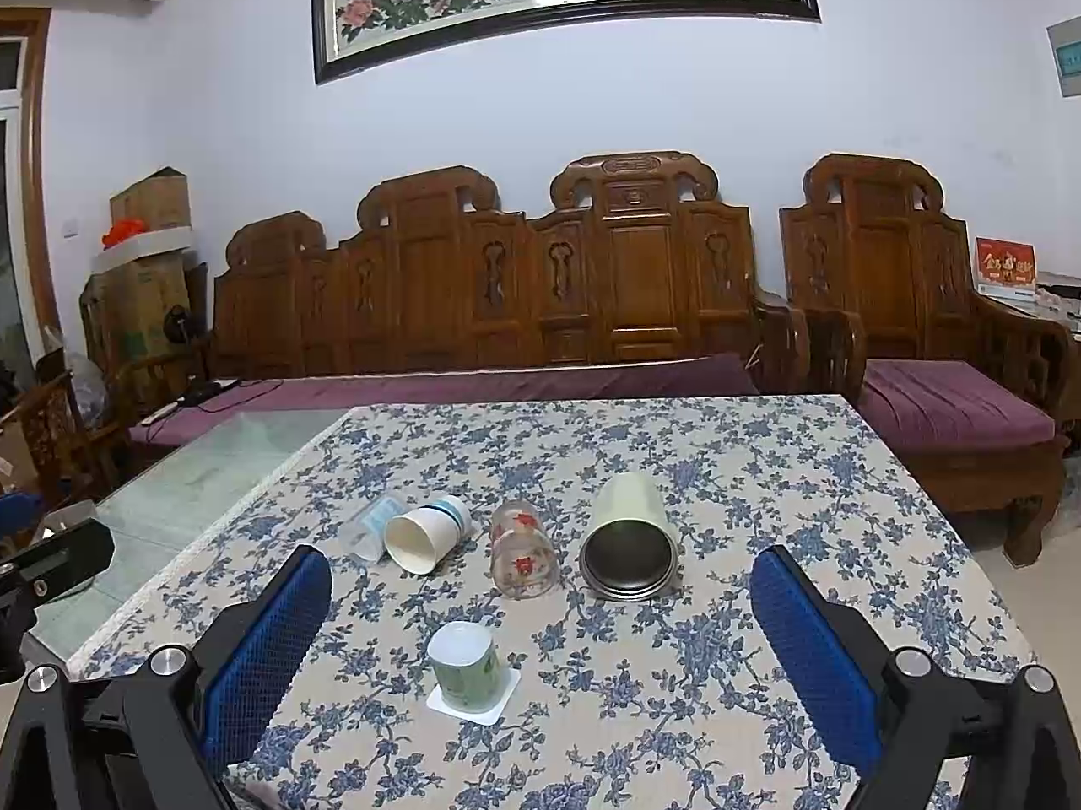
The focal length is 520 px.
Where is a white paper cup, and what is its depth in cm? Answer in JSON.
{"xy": [418, 537], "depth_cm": 52.4}
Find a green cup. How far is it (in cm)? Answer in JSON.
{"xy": [461, 651], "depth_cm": 34.9}
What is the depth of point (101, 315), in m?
1.541
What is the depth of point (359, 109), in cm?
160.6
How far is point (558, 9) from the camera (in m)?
1.346
